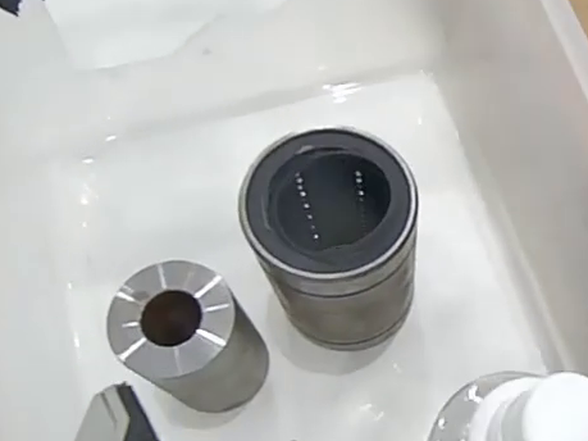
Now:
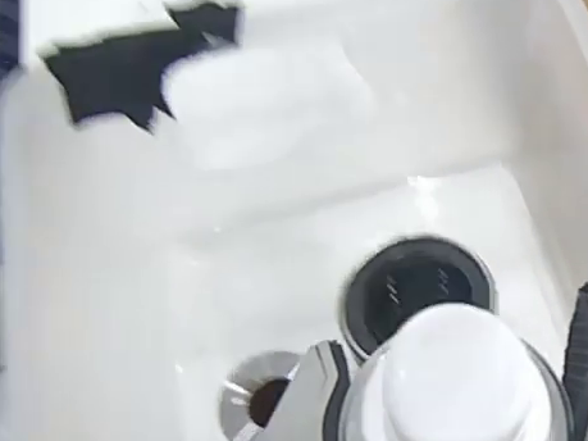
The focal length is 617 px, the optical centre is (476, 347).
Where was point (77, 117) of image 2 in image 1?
out of view
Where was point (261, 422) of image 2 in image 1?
[160, 341]
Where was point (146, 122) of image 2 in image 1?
[14, 6]
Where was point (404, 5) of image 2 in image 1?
out of view
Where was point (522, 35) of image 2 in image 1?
out of view
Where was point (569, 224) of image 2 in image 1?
[496, 131]
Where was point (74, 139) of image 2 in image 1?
out of view
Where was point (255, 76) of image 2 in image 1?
out of view
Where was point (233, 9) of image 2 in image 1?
out of view
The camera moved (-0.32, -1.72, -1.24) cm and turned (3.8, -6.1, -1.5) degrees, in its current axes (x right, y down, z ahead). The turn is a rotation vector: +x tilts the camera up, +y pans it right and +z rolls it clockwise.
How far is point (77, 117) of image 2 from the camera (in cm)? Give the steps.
Match in image 1: out of view, so can't triangulate
Depth ≈ 21.2 cm
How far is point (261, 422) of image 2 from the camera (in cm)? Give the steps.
Match in image 1: (160, 341)
Lens distortion: small
Without the rotation = (160, 341) rotated by (-3.8, 6.1, 1.5) degrees = (238, 374)
Shift in y = 374 − 422 = -48 px
Pixels from centre = 374 − 347 = 27 px
Depth = (focal length × move down − pixels from centre × move ahead) ÷ shift = (617 × (-1.72) − 27 × (-1.24)) ÷ (-48) = (-1061.24 − (-33.48)) ÷ (-48) = -1027.76 ÷ (-48) = 21.4 cm
